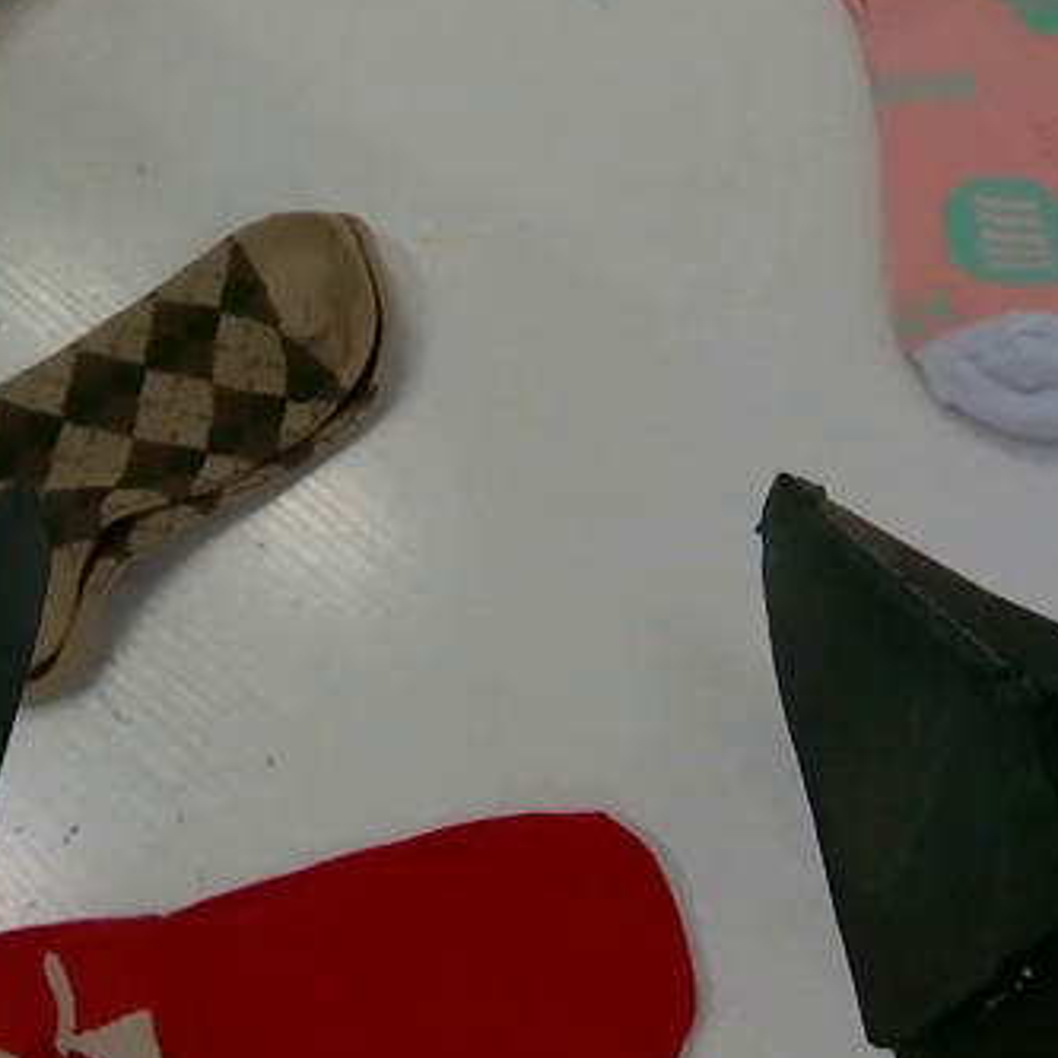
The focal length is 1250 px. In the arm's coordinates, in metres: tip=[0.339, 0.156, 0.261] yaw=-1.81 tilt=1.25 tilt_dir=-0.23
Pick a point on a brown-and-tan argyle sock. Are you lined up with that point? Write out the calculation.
Brown-and-tan argyle sock: pixel (195, 398)
Where the gripper would land if lowered straight down: (455, 722)
Gap right in the image ≈ -0.086 m
Gap up in the image ≈ 0.102 m
Image right, in the arm's axes = (cos(yaw), sin(yaw)) = (cos(-1.81), sin(-1.81)) = (-0.237, -0.972)
Image up, in the arm's axes = (-sin(yaw), cos(yaw)) = (0.972, -0.237)
Move = gap right · image right + gap up · image up = -0.086 · (-0.237, -0.972) + 0.102 · (0.972, -0.237) = (0.120, 0.059) m
Target = tip + move = (0.339, 0.156) + (0.120, 0.059) = (0.459, 0.215) m
Length of the move = √(0.120² + 0.059²) = 0.134 m
Lined up (within 0.02 m)? 0.134 ≥ 0.02, so no
